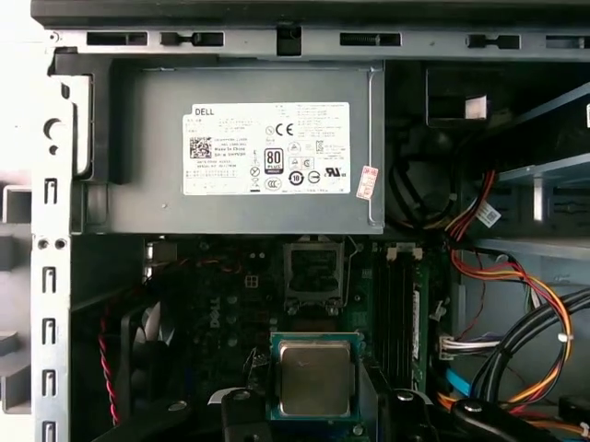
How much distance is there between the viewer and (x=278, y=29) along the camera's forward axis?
0.532 feet

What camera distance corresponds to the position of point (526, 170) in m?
0.240

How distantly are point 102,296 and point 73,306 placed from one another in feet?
0.174

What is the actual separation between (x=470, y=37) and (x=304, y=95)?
0.078 meters

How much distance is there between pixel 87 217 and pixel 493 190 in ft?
1.017

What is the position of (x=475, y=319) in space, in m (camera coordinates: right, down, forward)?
(0.157, 0.082, 0.316)

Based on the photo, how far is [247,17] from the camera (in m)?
0.158

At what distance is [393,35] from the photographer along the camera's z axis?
0.162m

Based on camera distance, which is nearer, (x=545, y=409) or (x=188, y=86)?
(x=188, y=86)

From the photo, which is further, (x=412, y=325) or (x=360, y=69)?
(x=412, y=325)

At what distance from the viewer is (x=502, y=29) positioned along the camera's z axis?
0.161 meters

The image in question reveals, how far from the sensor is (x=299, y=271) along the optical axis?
1.033ft

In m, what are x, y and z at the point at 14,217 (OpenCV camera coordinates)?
(-0.225, -0.006, 0.288)

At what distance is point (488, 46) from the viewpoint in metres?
0.162

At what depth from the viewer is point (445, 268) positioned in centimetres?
30.9

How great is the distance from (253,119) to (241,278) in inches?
6.86

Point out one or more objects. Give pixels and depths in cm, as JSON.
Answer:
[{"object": "open socket", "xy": [313, 273], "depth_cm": 31.5}, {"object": "silvery-grey cpu", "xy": [315, 378], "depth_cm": 15.2}, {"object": "white label", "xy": [265, 148], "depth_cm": 17.1}, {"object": "grey power supply", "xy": [148, 157], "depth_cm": 17.1}]
